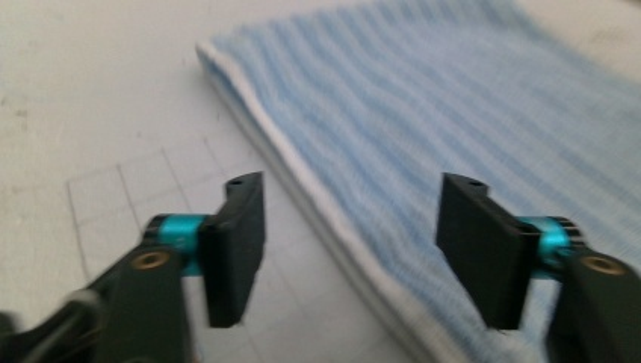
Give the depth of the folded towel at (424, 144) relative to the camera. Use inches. about 7.1 inches
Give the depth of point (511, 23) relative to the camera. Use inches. about 10.7 inches
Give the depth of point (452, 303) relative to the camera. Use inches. about 4.6 inches
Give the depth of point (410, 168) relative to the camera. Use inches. about 6.6 inches
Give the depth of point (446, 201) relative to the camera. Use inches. about 3.9 inches
